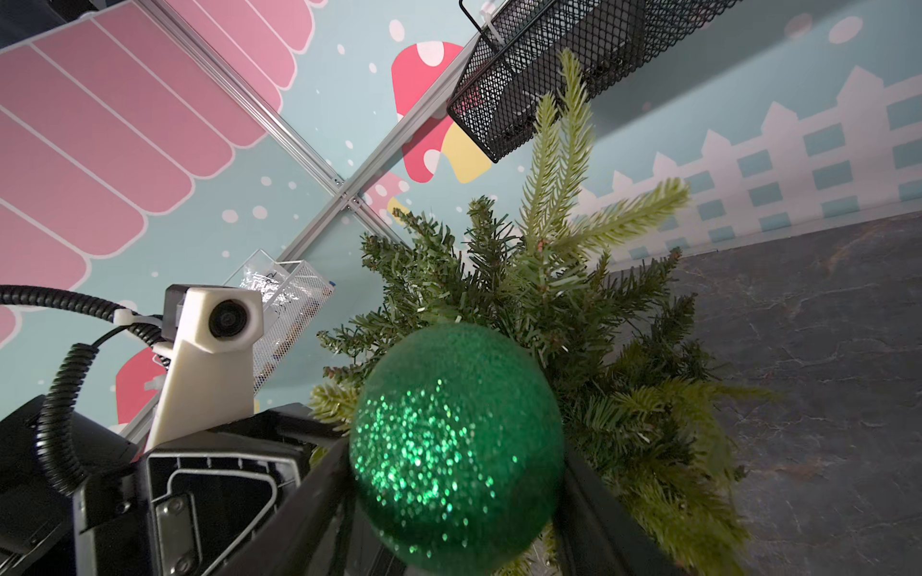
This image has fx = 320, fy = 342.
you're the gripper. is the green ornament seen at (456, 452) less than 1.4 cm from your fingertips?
No.
